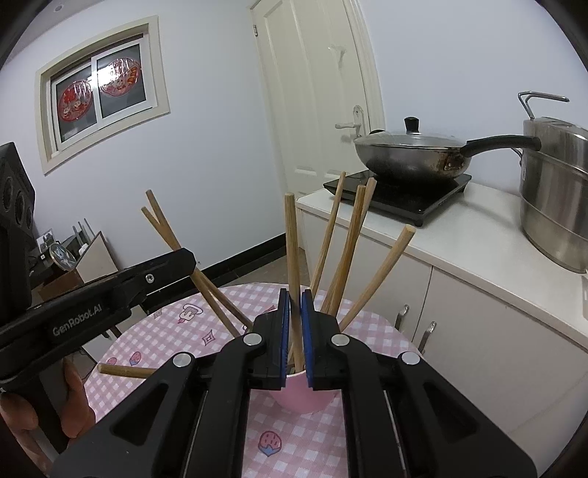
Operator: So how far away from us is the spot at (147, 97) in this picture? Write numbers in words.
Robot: forty-two inches
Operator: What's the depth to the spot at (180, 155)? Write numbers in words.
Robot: fifty-one inches
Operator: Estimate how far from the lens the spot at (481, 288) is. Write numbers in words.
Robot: nine inches
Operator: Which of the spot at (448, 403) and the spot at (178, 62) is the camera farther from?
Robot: the spot at (178, 62)
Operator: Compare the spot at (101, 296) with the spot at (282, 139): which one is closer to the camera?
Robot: the spot at (101, 296)
